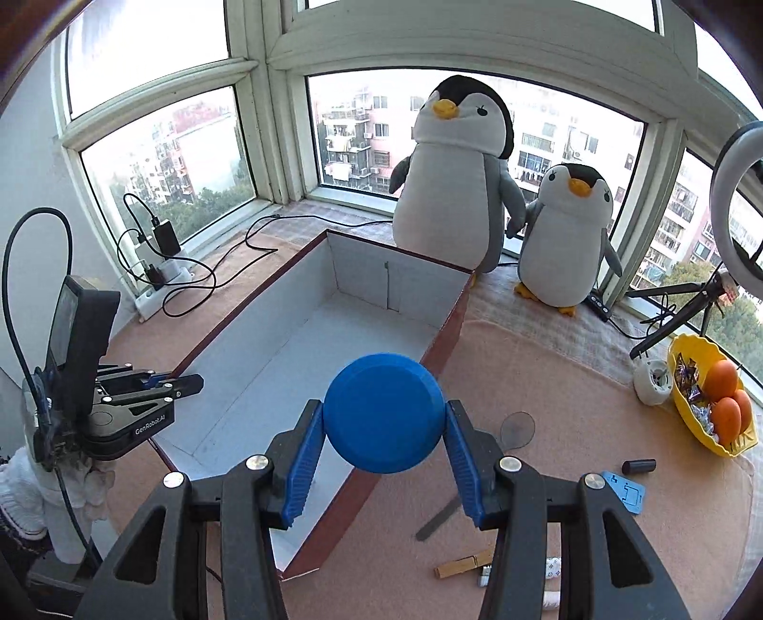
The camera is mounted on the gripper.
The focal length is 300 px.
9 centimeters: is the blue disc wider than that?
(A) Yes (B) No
B
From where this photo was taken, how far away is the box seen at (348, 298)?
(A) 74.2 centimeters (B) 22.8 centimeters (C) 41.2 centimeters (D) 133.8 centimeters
C
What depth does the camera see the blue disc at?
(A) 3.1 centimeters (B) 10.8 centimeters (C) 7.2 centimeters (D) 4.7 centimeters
B
